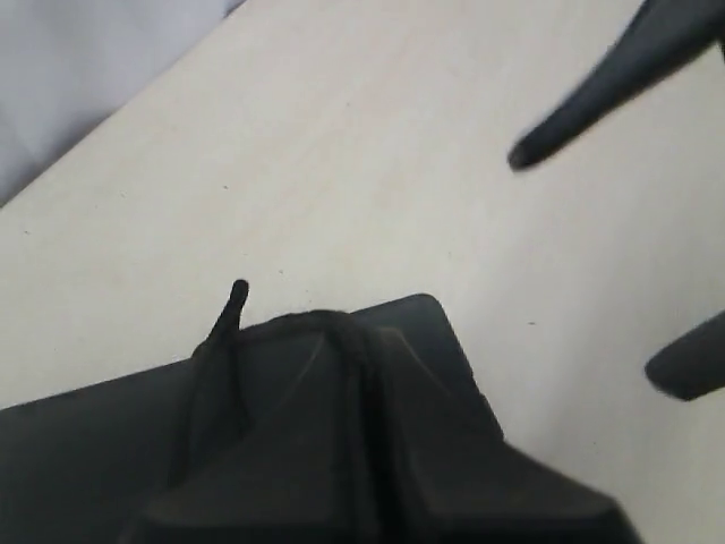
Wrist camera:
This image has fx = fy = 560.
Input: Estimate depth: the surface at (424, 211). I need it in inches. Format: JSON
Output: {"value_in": 18.7}
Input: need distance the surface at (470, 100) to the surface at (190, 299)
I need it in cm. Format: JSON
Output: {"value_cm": 33.4}
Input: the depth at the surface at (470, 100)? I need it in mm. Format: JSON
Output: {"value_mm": 559}
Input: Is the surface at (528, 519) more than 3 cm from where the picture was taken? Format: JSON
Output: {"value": true}
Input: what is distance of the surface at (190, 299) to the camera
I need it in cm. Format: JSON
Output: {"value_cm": 41.0}
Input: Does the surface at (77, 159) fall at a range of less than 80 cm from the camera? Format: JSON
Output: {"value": true}
